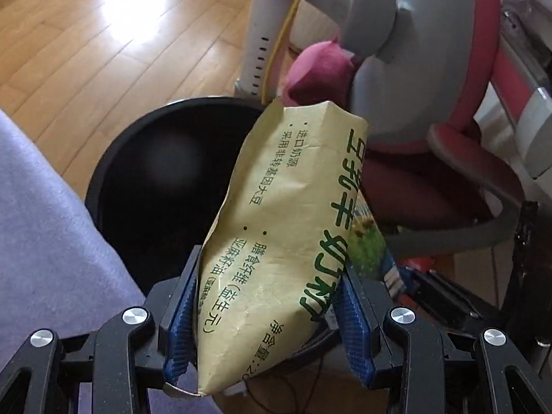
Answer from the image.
Q1. Which side border of the image, left or right, has more space between it and the black round bin at 158,184?
1) left
2) right
A1. 2

Q2. Which direction, right or left, would a camera pan that heads away from the black round bin at 158,184?
1) left
2) right
A2. 2

